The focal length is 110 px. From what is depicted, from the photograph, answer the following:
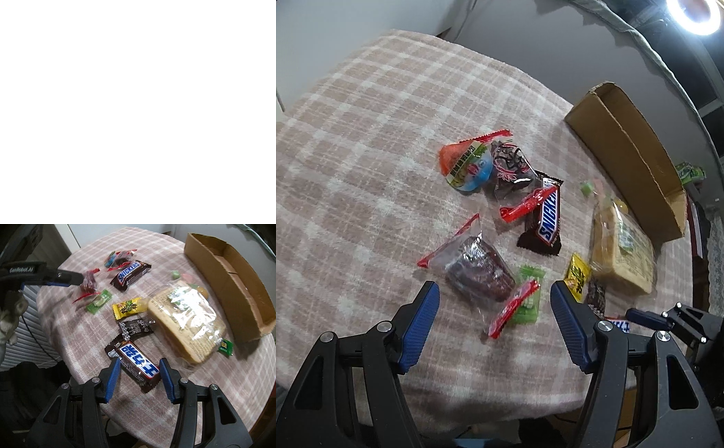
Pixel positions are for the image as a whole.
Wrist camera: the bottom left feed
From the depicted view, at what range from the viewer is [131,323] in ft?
0.494

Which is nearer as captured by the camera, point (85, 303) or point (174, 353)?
point (174, 353)

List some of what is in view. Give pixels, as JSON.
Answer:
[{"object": "clear bread bag", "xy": [187, 320]}]

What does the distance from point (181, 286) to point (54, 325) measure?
0.837ft

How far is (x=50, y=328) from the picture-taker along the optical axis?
178 millimetres

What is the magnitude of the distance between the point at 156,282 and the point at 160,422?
24.2 centimetres

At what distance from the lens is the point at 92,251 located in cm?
23.9

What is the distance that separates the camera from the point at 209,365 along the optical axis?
13.4 cm

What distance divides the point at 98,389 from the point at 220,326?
0.164 meters

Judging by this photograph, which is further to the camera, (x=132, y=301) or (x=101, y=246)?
(x=101, y=246)

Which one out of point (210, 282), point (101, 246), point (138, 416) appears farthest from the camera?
point (101, 246)

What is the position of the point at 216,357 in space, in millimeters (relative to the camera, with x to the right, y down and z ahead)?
(126, 40, 136)

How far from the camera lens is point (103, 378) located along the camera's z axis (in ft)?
0.259

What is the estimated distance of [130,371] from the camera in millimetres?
128

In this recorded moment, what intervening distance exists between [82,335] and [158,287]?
0.522ft

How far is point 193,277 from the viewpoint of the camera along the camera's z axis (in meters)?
0.177

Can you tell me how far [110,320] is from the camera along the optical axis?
167 mm

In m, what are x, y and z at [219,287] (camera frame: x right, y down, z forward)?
(0.145, -0.083, 0.139)
